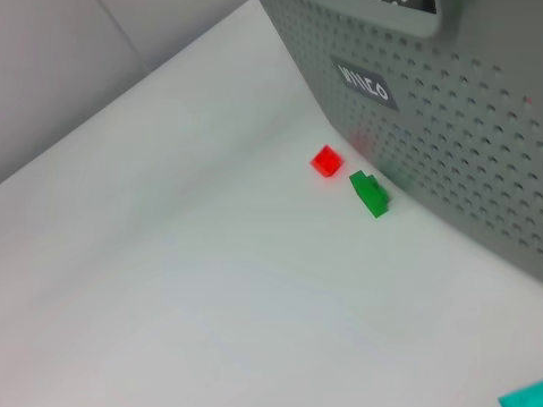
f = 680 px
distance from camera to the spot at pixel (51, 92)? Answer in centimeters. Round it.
77 cm
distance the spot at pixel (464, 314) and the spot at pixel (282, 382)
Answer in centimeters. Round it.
10 cm
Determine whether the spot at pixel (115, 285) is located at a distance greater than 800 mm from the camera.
nope
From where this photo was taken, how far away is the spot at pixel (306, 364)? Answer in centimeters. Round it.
37 cm
